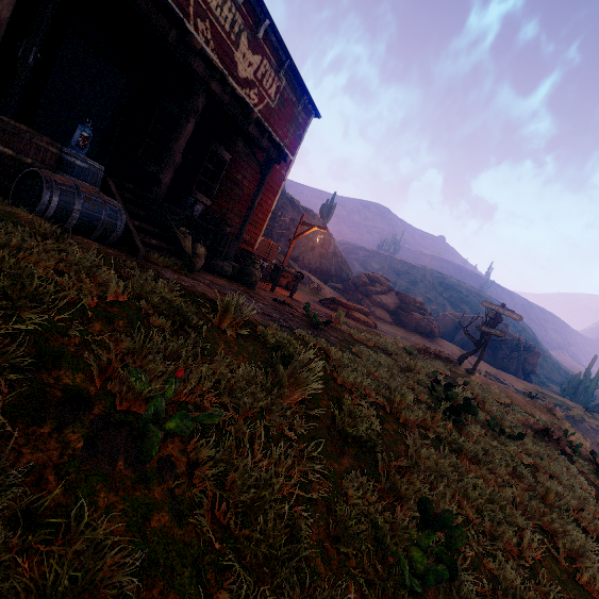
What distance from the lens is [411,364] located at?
24.0ft

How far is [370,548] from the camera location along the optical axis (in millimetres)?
2006

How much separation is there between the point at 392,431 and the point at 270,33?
11413 mm

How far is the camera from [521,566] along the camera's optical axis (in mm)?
2966

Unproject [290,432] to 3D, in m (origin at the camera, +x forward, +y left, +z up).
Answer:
(2.49, 0.06, -0.96)

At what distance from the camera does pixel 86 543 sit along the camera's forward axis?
1.15 meters

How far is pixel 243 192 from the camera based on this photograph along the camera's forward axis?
1192 cm

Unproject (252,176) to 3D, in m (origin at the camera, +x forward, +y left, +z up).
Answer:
(12.00, 1.66, 4.41)

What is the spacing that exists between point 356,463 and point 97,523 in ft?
6.92

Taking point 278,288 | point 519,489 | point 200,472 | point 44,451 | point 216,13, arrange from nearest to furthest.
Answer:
point 44,451, point 200,472, point 519,489, point 216,13, point 278,288

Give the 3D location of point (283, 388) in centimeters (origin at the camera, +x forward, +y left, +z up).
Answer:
(277, 13, -72)

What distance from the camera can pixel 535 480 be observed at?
5.25 meters

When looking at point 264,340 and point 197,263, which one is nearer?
point 264,340

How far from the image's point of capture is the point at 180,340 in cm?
250

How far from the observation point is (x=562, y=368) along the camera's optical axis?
62199 mm

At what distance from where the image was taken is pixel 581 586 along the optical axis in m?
3.29

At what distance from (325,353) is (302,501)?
118 inches

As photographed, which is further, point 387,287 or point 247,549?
point 387,287

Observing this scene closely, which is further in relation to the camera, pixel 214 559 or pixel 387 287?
pixel 387 287

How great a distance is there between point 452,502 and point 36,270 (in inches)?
149

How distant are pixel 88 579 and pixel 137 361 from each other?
3.72ft

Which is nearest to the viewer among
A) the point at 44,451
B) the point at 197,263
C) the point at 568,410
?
the point at 44,451

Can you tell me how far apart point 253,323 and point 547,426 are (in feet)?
26.6
